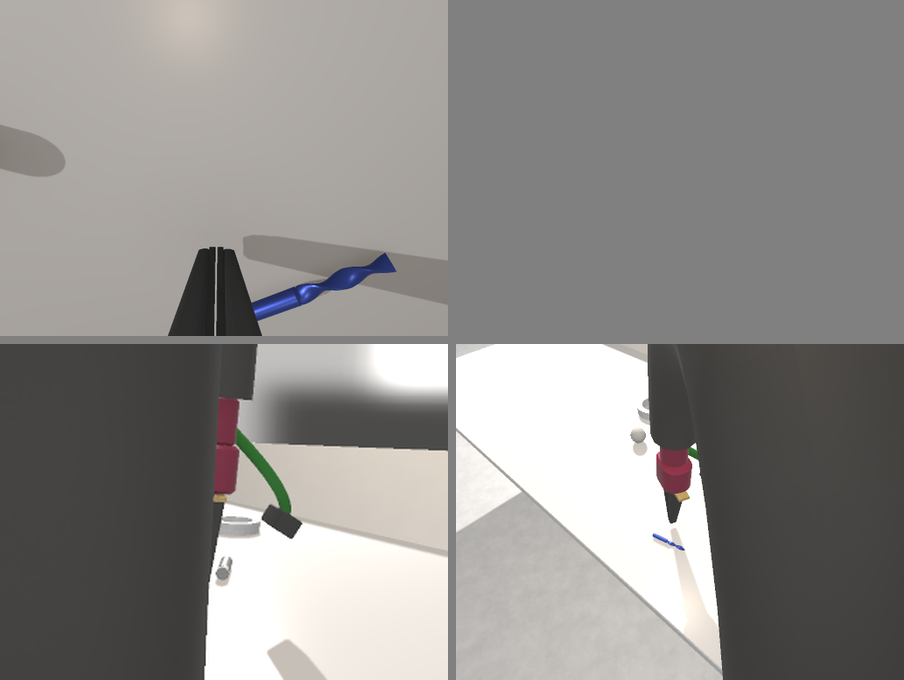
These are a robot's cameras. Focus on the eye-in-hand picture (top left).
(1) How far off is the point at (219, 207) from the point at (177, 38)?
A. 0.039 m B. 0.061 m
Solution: B
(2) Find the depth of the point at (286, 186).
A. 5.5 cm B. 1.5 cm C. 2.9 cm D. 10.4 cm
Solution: D
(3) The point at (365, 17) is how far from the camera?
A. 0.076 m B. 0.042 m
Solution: A
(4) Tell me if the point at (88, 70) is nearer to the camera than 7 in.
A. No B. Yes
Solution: B
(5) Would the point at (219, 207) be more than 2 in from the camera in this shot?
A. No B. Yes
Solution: B
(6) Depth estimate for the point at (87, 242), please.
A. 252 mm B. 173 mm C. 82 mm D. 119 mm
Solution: D
